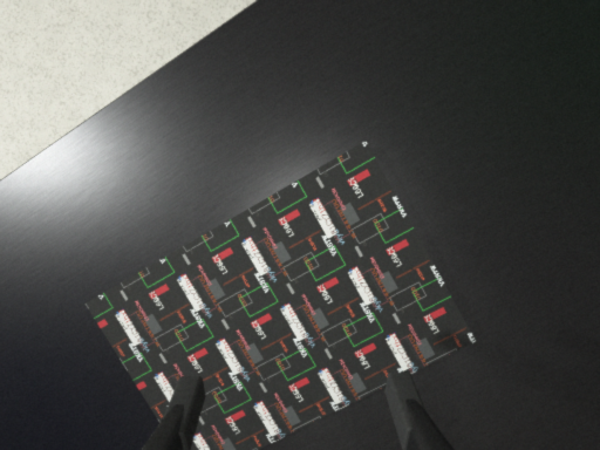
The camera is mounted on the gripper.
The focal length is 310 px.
Tell me the distance between the camera and the book near column 286, row 308. Report lengths in millimeters. A rough figure will do. Format: JSON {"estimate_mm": 224}
I'd like the distance from the camera to the spot at column 362, row 366. Report lengths in millimeters. A rough figure will do. Format: JSON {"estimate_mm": 226}
Distance of the spot at column 578, row 340 from the lens? Report lengths in millimeters. A rough figure will do. Format: JSON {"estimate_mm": 227}
